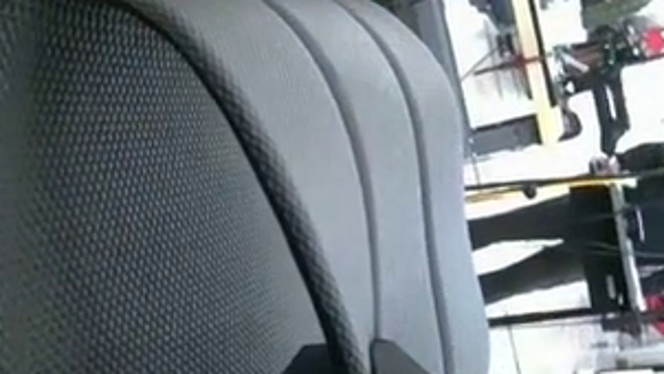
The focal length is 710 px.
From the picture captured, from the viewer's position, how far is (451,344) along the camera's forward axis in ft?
0.504

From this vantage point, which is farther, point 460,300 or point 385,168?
point 460,300

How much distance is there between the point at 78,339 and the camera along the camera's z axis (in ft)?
0.338

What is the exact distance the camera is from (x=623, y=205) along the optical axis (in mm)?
2373

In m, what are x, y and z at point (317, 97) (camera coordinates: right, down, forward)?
(-0.003, -0.014, 0.119)

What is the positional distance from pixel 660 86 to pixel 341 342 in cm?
327.5

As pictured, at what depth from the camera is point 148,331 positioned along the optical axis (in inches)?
4.43

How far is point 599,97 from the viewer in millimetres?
2581

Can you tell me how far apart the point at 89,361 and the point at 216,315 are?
2.5 centimetres

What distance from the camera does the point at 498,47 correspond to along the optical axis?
8.383 ft

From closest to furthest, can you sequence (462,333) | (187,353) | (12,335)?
(12,335), (187,353), (462,333)

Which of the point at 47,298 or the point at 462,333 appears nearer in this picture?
the point at 47,298

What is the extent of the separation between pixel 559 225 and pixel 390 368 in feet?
8.753

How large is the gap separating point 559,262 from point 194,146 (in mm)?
2789

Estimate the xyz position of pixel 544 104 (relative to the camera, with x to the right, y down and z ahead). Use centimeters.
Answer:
(66.9, -25.6, 235.6)

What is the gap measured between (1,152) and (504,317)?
9.311 feet

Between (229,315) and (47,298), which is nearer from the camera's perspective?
(47,298)

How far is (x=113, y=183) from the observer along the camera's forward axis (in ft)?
0.362

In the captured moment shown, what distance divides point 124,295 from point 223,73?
4.0cm

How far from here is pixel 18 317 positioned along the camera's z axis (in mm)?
96

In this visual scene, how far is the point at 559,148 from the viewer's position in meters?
2.670

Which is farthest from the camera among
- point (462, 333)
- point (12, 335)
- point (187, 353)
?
point (462, 333)

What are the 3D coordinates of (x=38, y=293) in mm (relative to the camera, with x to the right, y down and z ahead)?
(-43, 15, 99)
